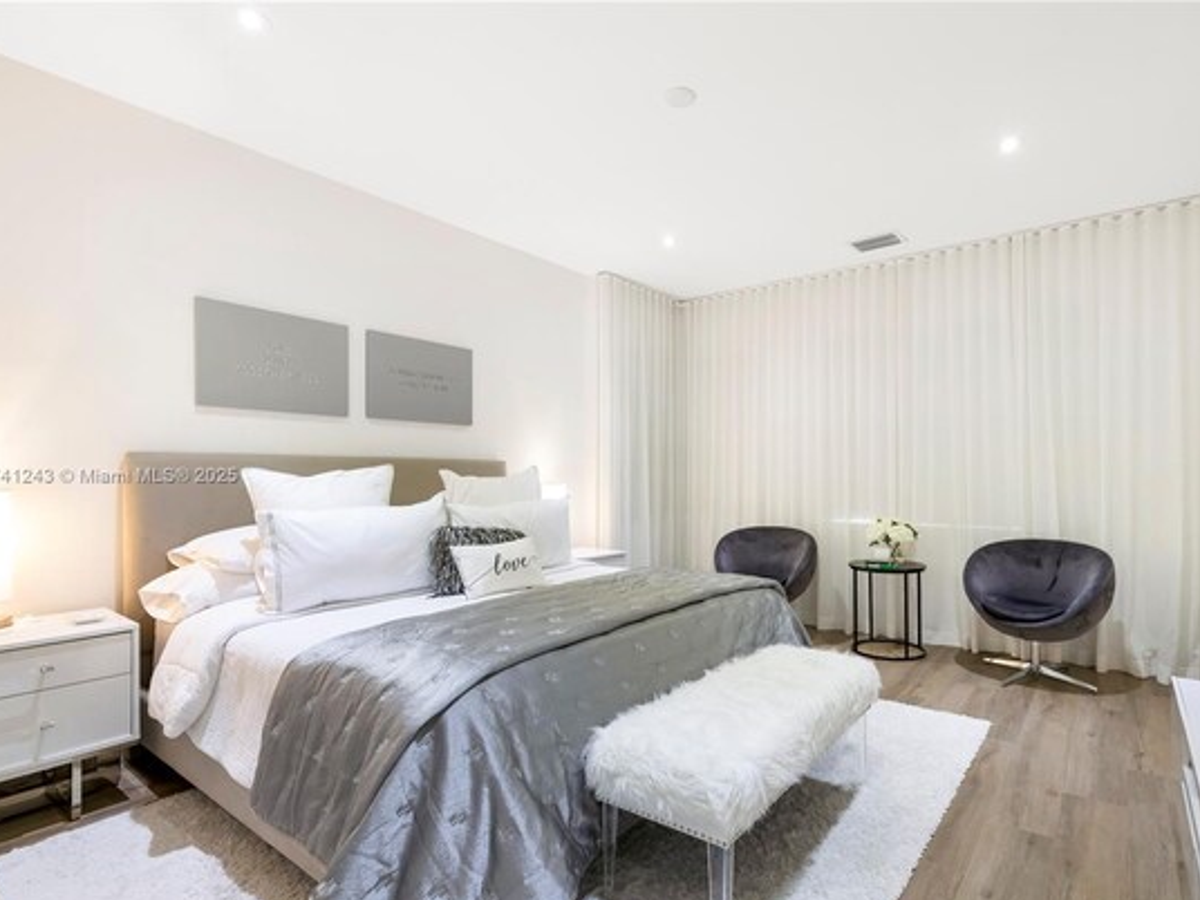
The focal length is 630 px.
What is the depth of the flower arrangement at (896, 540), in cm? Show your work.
Edge pixels: (867, 538), (918, 538)
True size ~ 33.8 cm
Size in pixels = 918 - 867 = 51 px
Distance from the camera = focal length * true size / size in pixels = 630 * 33.8 / 51 = 417.5 cm
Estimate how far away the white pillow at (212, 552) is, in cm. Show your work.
Edge pixels: (166, 554), (256, 548)
True size ~ 36.4 cm
Size in pixels = sqrt((256 - 166)**2 + (554 - 548)**2) = 90 px
Distance from the camera = focal length * true size / size in pixels = 630 * 36.4 / 90 = 254.8 cm
